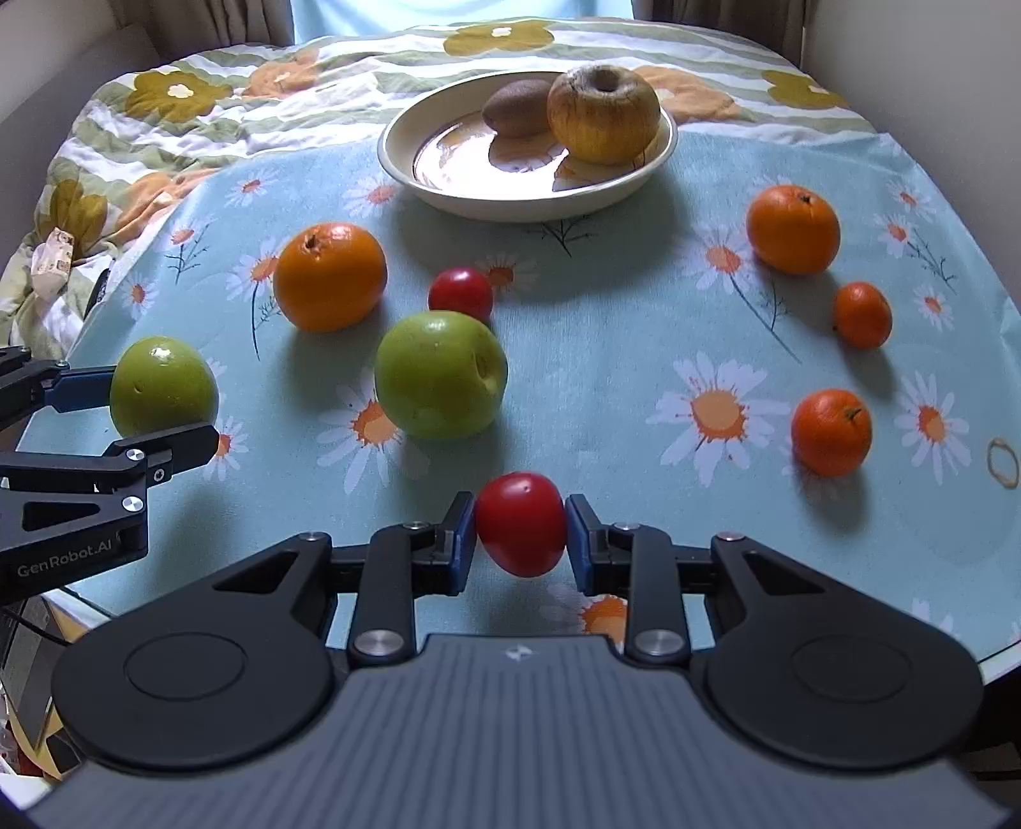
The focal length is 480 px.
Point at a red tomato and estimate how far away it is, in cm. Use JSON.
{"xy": [521, 523], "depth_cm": 12.9}
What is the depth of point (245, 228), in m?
0.308
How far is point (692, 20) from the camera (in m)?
1.045
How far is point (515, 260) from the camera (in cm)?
26.0
